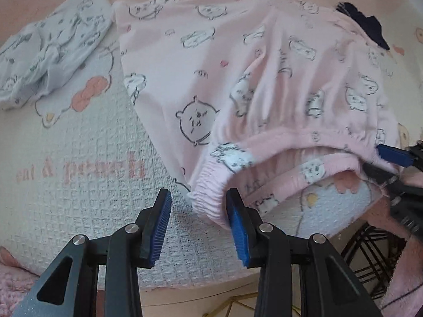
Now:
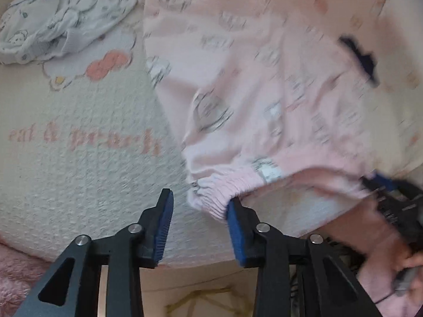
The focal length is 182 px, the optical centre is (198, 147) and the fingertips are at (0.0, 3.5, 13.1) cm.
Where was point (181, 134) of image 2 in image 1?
[165, 150]
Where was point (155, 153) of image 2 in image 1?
[141, 176]
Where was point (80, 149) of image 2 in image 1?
[73, 181]
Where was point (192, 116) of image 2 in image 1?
[175, 126]
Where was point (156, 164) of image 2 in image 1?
[143, 187]
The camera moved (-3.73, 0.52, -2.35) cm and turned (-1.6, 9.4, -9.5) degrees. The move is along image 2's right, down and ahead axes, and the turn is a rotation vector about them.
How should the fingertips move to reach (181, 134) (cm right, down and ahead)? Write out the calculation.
Same point in image 1: (165, 150)
Lens distortion: small
Without the rotation = (165, 150) rotated by (1.6, -9.4, 9.5) degrees = (133, 137)
Disparity in x = 133 − 181 = -48 px
Pixels from centre = 133 − 198 = -65 px
Depth = (focal length × move right − pixels from centre × move ahead) / disparity = (182 × (-3.73) − (-65) × (-2.35)) / (-48) = (-678.86 − 152.75) / (-48) = -831.61 / (-48) = 17.3 cm
Right of the camera = (x − centre x) × depth / focal length = (181 − 198) × 17.3 / 182 = -1.6 cm
Down from the camera = (y − centre y) × depth / focal length = (134 − 147) × 17.3 / 182 = -1.2 cm
Offset = (right, down, depth) − fingertips = (-1.6, -1.2, 17.3) − (0.0, 3.5, 13.1) = (-1.6, -4.7, 4.2) cm
If I closed now, would that point be between the fingertips? no
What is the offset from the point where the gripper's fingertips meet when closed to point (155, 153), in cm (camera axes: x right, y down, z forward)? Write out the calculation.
Same point in image 1: (141, 176)
Lens distortion: small
Without the rotation = (141, 176) rotated by (1.6, -9.4, 9.5) degrees = (103, 160)
Disparity in x = 103 − 155 = -52 px
Pixels from centre = 103 − 198 = -95 px
Depth = (focal length × move right − pixels from centre × move ahead) / disparity = (182 × (-3.73) − (-95) × (-2.35)) / (-52) = (-678.86 − 223.25) / (-52) = -902.11 / (-52) = 17.3 cm
Right of the camera = (x − centre x) × depth / focal length = (155 − 198) × 17.3 / 182 = -4.1 cm
Down from the camera = (y − centre y) × depth / focal length = (153 − 147) × 17.3 / 182 = 0.6 cm
Offset = (right, down, depth) − fingertips = (-4.1, 0.6, 17.3) − (0.0, 3.5, 13.1) = (-4.1, -2.9, 4.2) cm
If I closed now, would that point be between the fingertips? no
